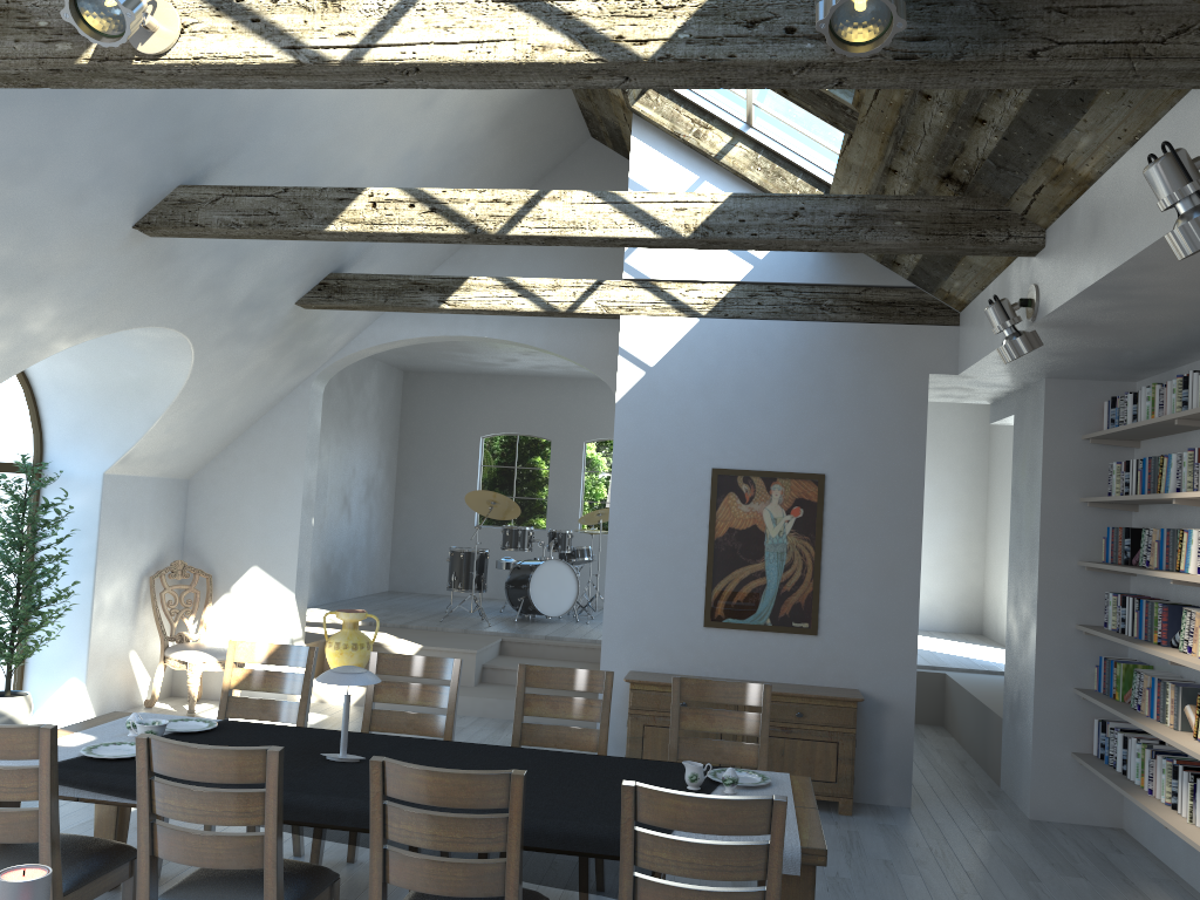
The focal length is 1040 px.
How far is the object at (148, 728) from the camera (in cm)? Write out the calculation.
Edges: (128, 726), (166, 726)
Actual size ≈ 15.4 cm
Size in pixels = 166 − 128 = 38 px
Depth = focal length × actual size ÷ size in pixels = 1040 × 15.4 ÷ 38 = 421.5 cm
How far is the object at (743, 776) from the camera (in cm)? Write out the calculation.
Edges: (708, 777), (769, 777)
Actual size ≈ 23.7 cm
Size in pixels = 769 − 708 = 61 px
Depth = focal length × actual size ÷ size in pixels = 1040 × 23.7 ÷ 61 = 404.1 cm
